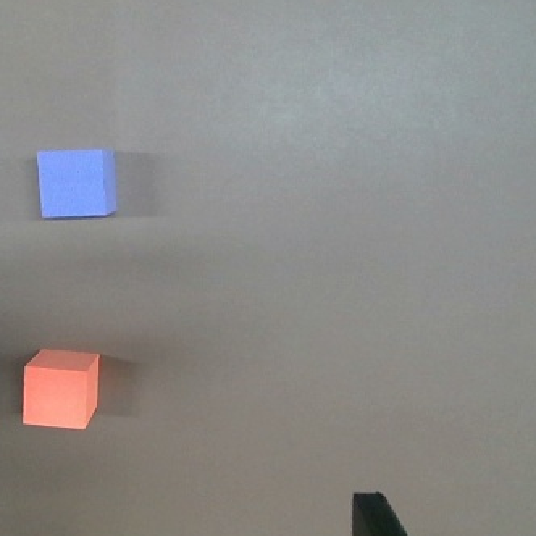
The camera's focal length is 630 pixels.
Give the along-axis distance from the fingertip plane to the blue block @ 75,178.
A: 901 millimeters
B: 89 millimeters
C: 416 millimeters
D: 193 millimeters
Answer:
C: 416 millimeters
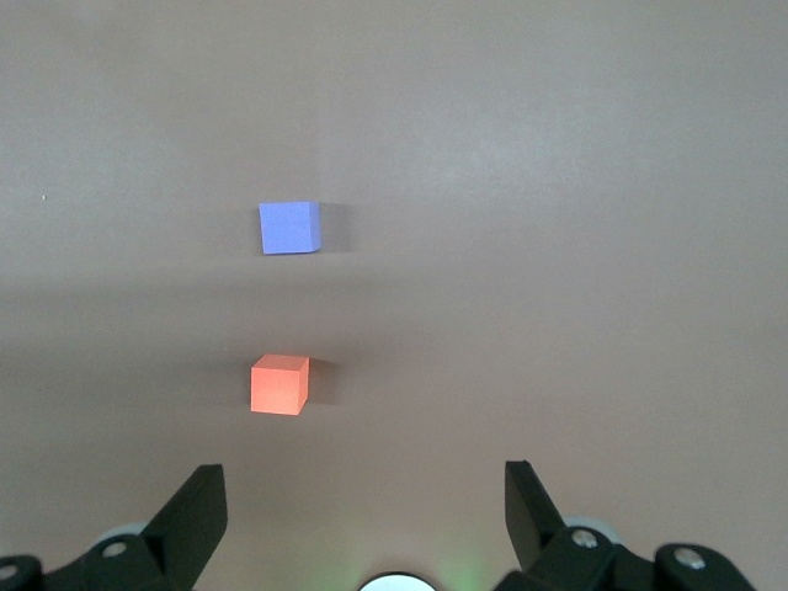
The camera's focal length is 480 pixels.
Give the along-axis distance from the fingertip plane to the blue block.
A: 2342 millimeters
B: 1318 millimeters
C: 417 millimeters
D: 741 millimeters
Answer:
C: 417 millimeters
